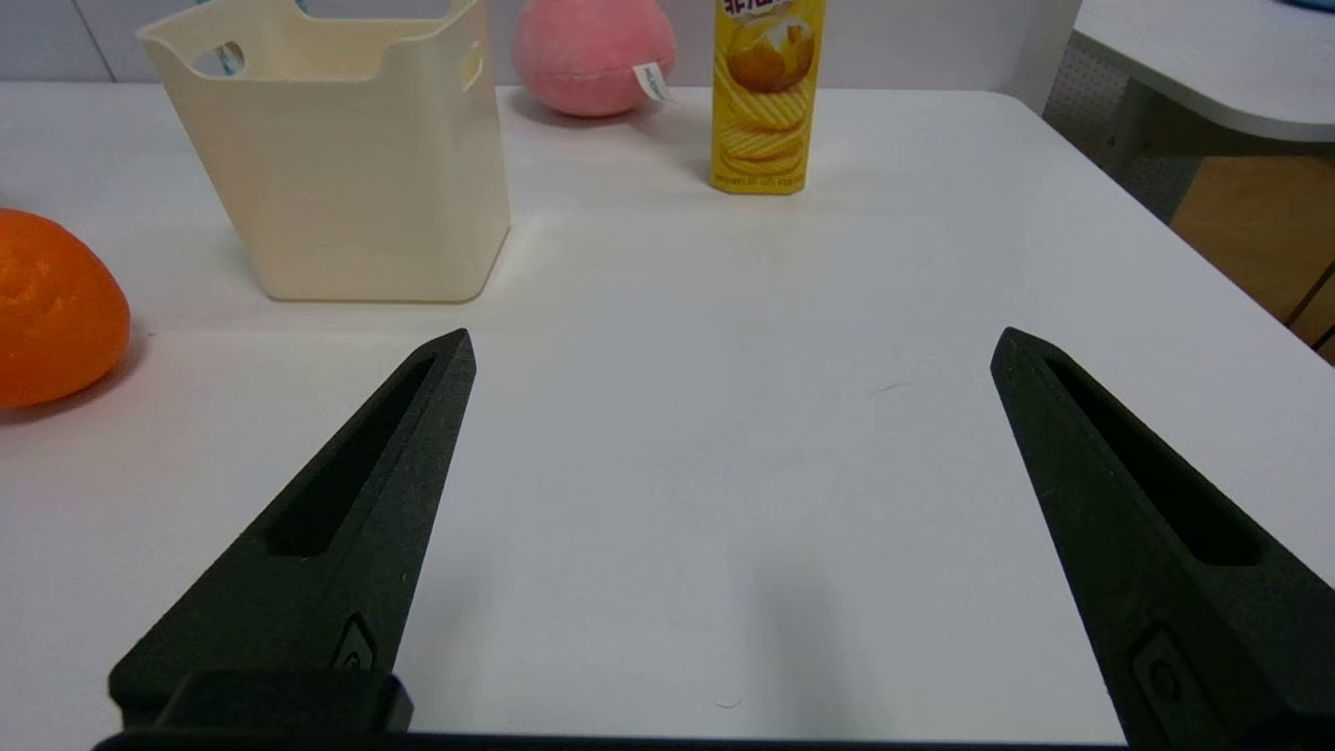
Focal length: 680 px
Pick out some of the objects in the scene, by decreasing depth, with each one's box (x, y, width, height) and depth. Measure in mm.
1. pink plush toy: [513, 0, 164, 117]; 476 mm
2. yellow snack box: [710, 0, 116, 194]; 373 mm
3. beige plastic basket: [139, 0, 371, 301]; 281 mm
4. orange fruit: [0, 209, 130, 200]; 254 mm

